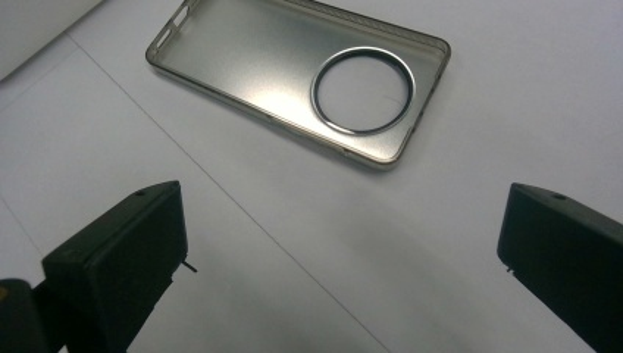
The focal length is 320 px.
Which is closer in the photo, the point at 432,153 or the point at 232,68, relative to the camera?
the point at 432,153

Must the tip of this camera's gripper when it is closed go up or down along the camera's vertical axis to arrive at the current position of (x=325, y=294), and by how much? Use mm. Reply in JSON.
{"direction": "down", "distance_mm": 49}

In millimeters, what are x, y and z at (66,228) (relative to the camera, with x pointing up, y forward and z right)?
(-29, 174, -134)

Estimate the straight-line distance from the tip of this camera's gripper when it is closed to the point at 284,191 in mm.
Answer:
59

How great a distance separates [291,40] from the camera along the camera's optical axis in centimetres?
19.6

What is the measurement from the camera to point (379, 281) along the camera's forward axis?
149 millimetres

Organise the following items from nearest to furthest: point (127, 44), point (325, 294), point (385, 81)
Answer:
point (325, 294) < point (385, 81) < point (127, 44)

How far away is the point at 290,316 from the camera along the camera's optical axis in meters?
0.149

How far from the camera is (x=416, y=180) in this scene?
0.161m

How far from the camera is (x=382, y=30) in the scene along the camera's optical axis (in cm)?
18.9

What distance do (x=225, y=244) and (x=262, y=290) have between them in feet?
0.097

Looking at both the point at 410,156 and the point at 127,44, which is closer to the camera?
the point at 410,156

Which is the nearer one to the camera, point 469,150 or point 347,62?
point 469,150

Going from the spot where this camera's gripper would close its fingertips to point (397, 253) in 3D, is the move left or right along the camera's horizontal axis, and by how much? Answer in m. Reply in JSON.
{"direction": "right", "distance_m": 0.032}

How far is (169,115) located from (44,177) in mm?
81

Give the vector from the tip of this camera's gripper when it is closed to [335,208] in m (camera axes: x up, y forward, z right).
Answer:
(-0.010, 0.049, 0.004)

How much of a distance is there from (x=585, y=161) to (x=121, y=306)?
197 mm

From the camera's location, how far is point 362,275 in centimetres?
15.0

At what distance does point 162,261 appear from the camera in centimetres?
7.9

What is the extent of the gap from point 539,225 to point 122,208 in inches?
3.99

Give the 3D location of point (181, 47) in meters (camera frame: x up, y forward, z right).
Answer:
(0.082, 0.203, -0.083)

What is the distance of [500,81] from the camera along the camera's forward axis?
0.565 feet

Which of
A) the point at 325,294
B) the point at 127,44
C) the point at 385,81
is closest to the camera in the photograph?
the point at 325,294

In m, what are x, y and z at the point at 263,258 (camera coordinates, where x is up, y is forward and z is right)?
(-0.041, 0.158, -0.023)

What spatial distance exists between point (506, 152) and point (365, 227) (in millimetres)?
81

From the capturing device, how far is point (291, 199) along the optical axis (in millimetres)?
165

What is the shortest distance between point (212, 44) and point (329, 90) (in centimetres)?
8.3
